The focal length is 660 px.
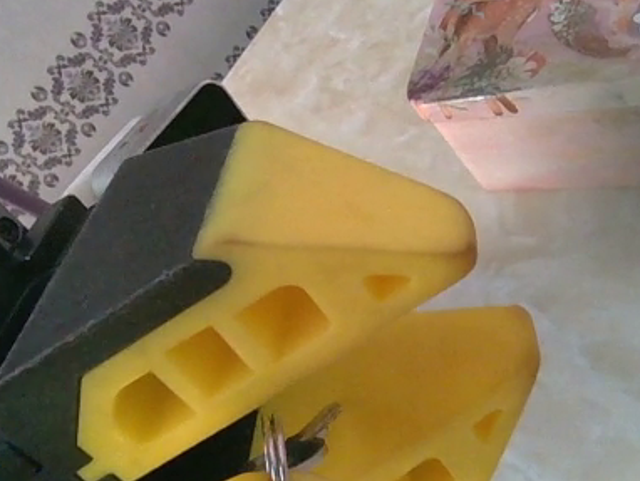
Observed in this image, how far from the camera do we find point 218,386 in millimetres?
92

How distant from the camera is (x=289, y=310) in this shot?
0.096m

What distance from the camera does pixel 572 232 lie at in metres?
0.338

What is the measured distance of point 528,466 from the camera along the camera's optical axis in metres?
0.295

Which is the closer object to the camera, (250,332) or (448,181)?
(250,332)

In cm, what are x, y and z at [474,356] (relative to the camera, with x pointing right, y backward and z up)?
(2.6, -11.3, -2.0)

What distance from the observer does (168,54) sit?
25.02 inches

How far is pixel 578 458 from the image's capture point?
0.937 feet

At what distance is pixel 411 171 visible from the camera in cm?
41.7

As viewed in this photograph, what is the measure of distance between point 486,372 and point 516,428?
0.217m

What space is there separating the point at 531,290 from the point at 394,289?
10.27 inches

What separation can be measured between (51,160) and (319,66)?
0.271 m

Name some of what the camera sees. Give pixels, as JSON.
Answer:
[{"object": "key", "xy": [278, 448]}]

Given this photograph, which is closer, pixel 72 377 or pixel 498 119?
pixel 72 377

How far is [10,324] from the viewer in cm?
11.7

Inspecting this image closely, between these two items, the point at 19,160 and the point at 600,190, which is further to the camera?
the point at 19,160

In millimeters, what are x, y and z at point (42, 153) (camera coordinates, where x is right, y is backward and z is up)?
(-258, -597, 81)

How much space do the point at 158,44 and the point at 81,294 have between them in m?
0.583
